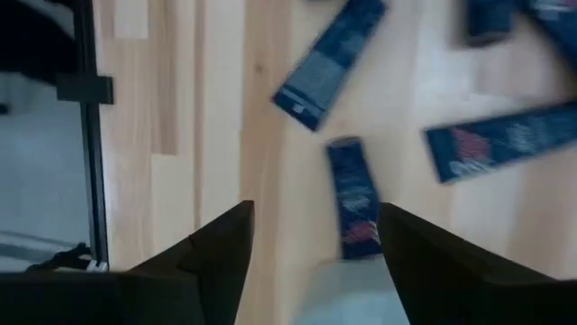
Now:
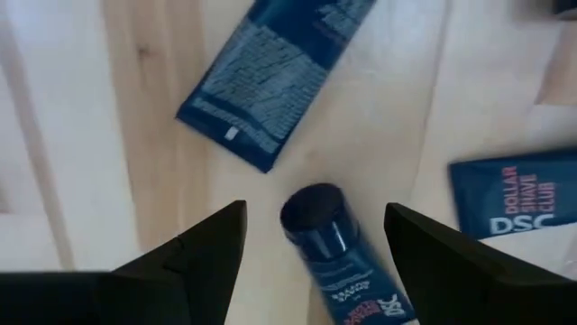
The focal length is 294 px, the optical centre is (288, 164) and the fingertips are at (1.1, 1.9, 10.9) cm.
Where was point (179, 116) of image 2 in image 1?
[273, 100]
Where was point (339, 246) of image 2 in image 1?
[351, 165]
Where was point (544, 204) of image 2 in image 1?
[485, 152]
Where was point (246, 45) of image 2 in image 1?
[311, 61]
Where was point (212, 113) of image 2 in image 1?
[291, 97]
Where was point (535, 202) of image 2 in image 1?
[479, 152]
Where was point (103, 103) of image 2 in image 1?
[235, 93]
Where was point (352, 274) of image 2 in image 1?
[358, 185]
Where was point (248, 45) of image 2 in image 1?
[311, 61]
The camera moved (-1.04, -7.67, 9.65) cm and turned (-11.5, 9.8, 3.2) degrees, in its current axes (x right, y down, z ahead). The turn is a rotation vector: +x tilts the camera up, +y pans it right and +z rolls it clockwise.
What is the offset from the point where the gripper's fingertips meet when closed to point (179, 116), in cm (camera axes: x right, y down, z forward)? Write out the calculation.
Match in image 1: (273, 100)
Lens distortion: small
Corrected for the turn = (273, 100) rotated by (11.5, -9.8, -3.2) degrees = (213, 34)
Parallax in y = 34 - 116 = -82 px
Pixels from centre = 34 - 164 = -130 px
Depth = (focal length * move down - pixels from centre * move ahead) / parallax = (294 * (-7.67) - (-130) * 9.65) / (-82) = (-2254.98 - (-1254.5)) / (-82) = -1000.48 / (-82) = 12.2 cm
Right of the camera = (x - centre x) * depth / focal length = (179 - 288) * 12.2 / 294 = -4.5 cm
Down from the camera = (y - centre y) * depth / focal length = (116 - 164) * 12.2 / 294 = -2.0 cm
From the fingertips = (right, down, depth) - fingertips = (-4.5, -2.0, 12.2) - (1.1, 1.9, 10.9) = (-5.6, -3.9, 1.3) cm
Between the fingers? no
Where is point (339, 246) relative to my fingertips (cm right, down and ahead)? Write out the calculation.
Match in image 1: (351, 165)
Lens distortion: small
Corrected for the turn = (351, 165) rotated by (11.5, -9.8, -3.2) degrees = (299, 104)
Parallax in y = 104 - 246 = -142 px
Pixels from centre = 104 - 164 = -60 px
Depth = (focal length * move down - pixels from centre * move ahead) / parallax = (294 * (-7.67) - (-60) * 9.65) / (-142) = (-2254.98 - (-579)) / (-142) = -1675.98 / (-142) = 11.8 cm
Right of the camera = (x - centre x) * depth / focal length = (339 - 288) * 11.8 / 294 = 2.0 cm
Down from the camera = (y - centre y) * depth / focal length = (246 - 164) * 11.8 / 294 = 3.3 cm
From the fingertips = (right, down, depth) - fingertips = (2.0, 3.3, 11.8) - (1.1, 1.9, 10.9) = (0.9, 1.4, 0.9) cm
Between the fingers? maybe
